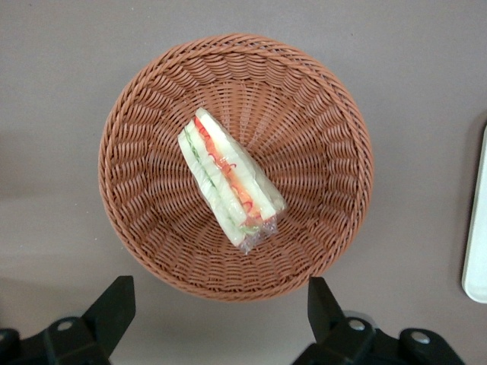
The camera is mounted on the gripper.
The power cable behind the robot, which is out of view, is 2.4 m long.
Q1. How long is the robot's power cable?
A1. The power cable is 2.4 m long.

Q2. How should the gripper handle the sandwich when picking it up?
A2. It should hold the sandwich gently by its sides, because squeezing hard could crush it.

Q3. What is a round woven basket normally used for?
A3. It is normally used for holding, serving or carrying things such as bread, fruit or other food.

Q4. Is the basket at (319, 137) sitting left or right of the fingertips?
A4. right

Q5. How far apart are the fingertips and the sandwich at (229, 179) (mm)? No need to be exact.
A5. 119 millimetres

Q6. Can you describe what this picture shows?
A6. Seen from above, a brown woven basket holding a wrapped sandwich sits on a grey surface, with two black gripper fingers at the bottom and part of a white object at the right edge.

